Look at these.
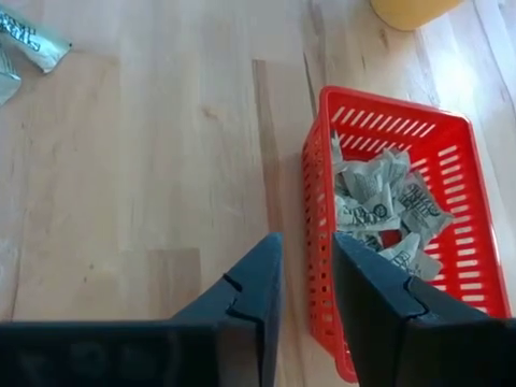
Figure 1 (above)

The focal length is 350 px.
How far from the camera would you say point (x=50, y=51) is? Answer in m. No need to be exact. 0.21
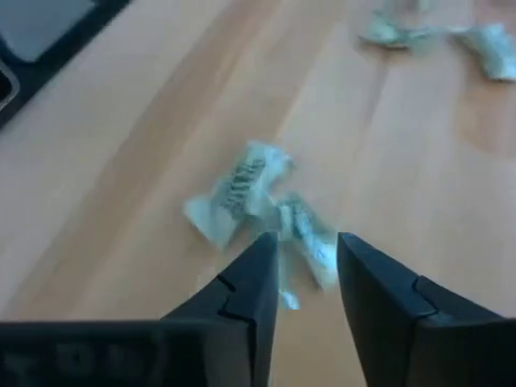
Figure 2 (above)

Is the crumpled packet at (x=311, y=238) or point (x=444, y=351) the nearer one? point (x=444, y=351)
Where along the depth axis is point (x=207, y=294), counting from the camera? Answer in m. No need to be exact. 0.07
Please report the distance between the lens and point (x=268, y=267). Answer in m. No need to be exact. 0.08
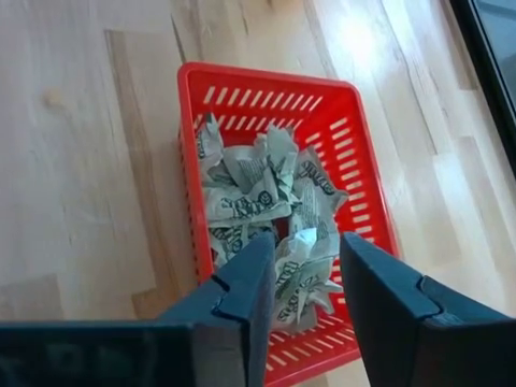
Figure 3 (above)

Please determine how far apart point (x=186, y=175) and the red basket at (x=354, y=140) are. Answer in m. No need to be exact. 0.11
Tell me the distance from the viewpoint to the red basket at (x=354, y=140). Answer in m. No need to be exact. 0.22
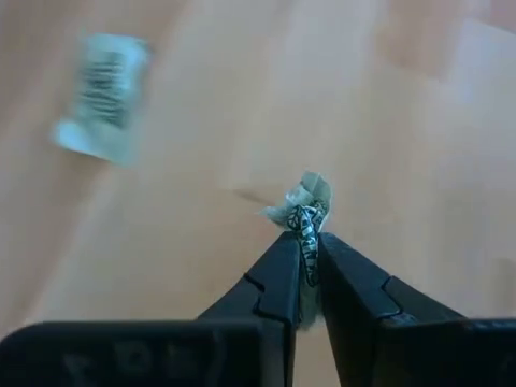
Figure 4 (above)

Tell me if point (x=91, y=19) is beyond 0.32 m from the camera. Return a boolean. False
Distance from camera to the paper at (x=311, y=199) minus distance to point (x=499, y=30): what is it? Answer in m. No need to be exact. -0.06
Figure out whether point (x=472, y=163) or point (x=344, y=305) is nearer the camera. point (x=344, y=305)
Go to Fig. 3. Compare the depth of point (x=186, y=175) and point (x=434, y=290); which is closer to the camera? point (x=434, y=290)
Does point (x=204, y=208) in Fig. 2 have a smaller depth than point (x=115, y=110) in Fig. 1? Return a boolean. True
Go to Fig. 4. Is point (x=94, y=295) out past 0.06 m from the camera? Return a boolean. True
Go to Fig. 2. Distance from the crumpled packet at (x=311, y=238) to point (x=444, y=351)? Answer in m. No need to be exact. 0.10
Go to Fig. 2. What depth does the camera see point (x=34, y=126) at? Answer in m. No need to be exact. 0.20
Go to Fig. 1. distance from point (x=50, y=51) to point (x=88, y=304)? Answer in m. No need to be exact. 0.14
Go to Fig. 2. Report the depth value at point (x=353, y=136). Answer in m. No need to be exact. 0.19
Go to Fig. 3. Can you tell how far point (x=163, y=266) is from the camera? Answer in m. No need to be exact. 0.19
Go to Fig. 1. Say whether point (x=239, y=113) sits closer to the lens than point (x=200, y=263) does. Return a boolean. False
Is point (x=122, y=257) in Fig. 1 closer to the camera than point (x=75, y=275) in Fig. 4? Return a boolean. False
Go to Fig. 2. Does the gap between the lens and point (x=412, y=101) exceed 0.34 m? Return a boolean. False
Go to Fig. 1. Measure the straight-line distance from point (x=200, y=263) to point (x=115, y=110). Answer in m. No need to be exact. 0.10
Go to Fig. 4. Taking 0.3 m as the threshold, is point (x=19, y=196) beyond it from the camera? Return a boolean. False
